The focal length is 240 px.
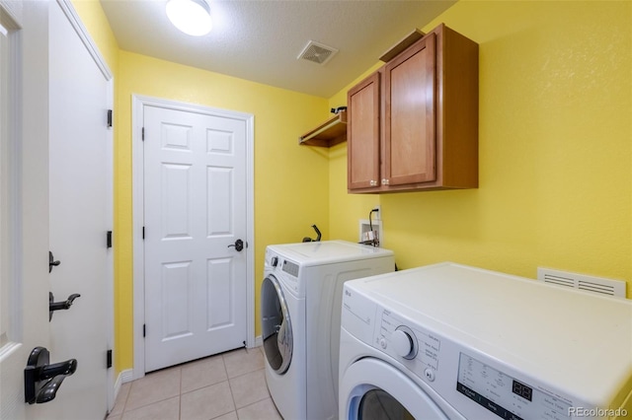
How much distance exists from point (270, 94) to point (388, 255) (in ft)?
5.98

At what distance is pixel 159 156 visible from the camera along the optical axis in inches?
74.7

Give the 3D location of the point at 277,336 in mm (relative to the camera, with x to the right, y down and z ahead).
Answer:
(-232, 774, 1492)

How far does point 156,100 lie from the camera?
1.88m

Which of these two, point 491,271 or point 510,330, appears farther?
point 491,271

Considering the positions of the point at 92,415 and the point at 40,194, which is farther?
the point at 92,415

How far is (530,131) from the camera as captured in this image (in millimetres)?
1102

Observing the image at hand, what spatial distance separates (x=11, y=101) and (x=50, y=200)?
1.99ft

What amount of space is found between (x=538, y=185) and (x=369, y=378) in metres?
1.08

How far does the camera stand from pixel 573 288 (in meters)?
0.93

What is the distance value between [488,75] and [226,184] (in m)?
1.94

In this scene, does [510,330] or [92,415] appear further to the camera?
[92,415]

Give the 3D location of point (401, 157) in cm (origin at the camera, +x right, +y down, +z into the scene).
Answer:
(47, -29, 133)

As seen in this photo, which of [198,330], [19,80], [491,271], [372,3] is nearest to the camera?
[19,80]

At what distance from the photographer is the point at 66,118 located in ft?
3.41

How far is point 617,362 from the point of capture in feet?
1.51

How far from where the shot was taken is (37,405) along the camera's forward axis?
65 centimetres

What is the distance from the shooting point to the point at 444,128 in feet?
3.71

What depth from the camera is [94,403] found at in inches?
49.9

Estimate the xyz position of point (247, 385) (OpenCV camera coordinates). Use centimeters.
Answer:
(-49, 125, 174)

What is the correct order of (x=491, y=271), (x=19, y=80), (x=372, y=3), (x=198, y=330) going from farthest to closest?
(x=198, y=330) → (x=372, y=3) → (x=491, y=271) → (x=19, y=80)

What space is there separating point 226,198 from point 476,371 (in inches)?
79.6

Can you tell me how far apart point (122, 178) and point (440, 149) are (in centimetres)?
209
